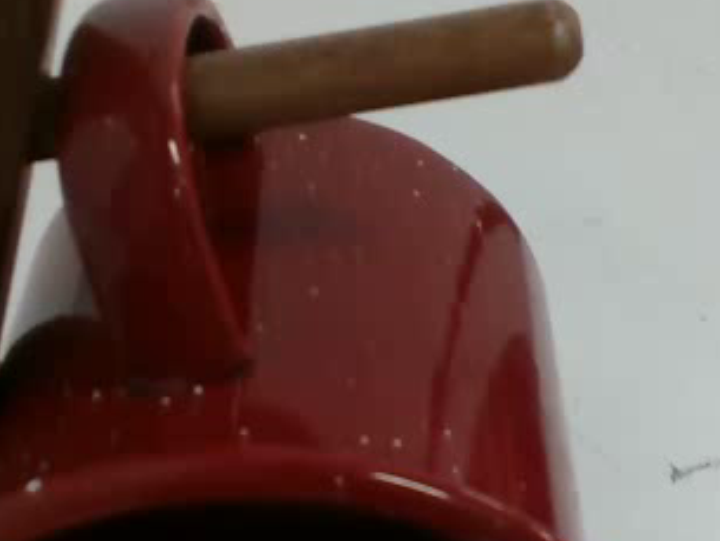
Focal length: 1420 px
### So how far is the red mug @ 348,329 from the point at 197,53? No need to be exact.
4 centimetres

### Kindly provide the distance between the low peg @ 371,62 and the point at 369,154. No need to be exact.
5 centimetres

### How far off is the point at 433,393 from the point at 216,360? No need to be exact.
3 centimetres

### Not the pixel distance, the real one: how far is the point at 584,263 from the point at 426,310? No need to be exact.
24 centimetres

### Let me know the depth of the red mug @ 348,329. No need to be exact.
18 centimetres

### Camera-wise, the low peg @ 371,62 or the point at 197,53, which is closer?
The low peg @ 371,62

